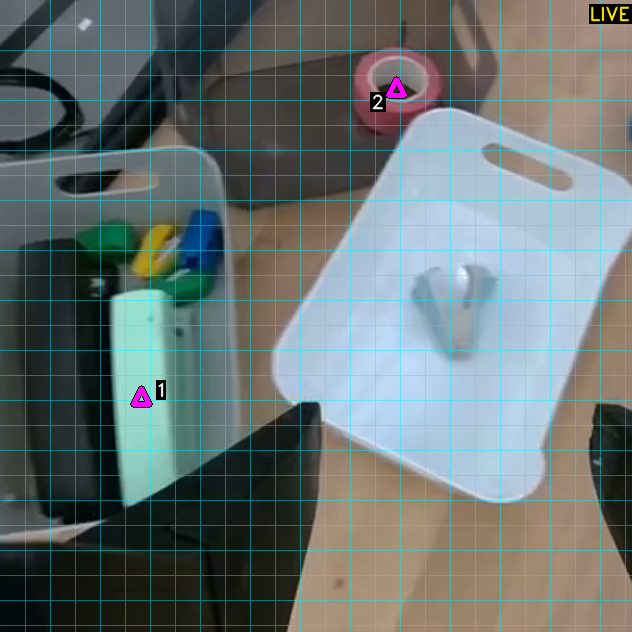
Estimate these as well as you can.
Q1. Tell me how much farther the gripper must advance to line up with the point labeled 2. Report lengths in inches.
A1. Estimated 14.5 inches.

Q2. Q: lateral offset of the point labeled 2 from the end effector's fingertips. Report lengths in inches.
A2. Around 0.6 inches left.

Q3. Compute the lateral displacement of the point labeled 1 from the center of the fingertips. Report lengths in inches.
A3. Approximately 5.7 inches left.

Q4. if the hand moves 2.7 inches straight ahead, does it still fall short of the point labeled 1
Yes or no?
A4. yes

